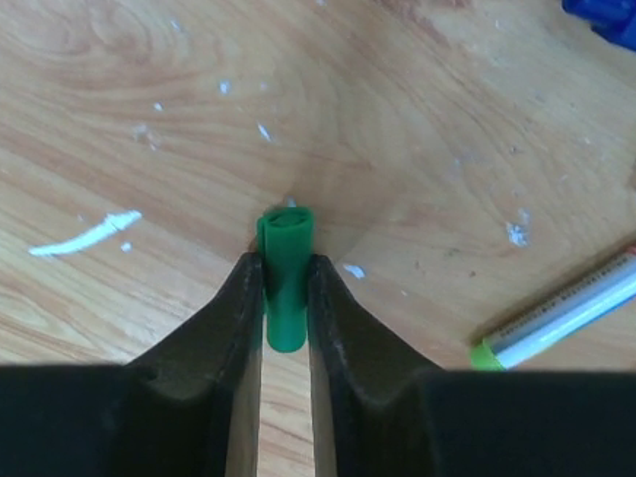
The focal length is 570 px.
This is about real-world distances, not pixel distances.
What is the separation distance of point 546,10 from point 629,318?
0.096 m

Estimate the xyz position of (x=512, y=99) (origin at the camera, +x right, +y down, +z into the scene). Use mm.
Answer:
(43, -31, 127)

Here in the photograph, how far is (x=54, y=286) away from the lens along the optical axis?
15.6 cm

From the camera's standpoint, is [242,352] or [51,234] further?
[51,234]

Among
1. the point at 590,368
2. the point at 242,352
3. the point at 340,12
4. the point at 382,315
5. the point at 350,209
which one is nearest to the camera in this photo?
the point at 242,352

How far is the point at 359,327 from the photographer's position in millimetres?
98

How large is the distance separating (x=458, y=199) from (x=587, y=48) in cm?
4.4

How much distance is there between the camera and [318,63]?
121mm

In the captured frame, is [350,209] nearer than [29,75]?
No

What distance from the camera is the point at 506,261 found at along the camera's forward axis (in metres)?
0.153

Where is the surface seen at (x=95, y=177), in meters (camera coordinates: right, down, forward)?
(-0.055, -0.015, 0.136)

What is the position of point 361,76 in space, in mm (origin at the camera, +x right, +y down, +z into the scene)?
(9, -36, 123)

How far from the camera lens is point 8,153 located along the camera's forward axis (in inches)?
5.18

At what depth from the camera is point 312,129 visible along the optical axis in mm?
130

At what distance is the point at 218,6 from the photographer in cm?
11.3

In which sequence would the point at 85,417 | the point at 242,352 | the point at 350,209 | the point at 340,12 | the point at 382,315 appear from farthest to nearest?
the point at 382,315 > the point at 350,209 > the point at 340,12 > the point at 242,352 > the point at 85,417

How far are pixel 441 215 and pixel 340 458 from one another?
0.090 meters

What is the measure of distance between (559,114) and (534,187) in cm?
1.9

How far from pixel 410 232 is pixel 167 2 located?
0.080 meters

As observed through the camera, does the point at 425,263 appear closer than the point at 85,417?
No

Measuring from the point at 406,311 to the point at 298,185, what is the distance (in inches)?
2.00

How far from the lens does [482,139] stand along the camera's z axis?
132mm

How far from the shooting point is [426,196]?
14.1cm
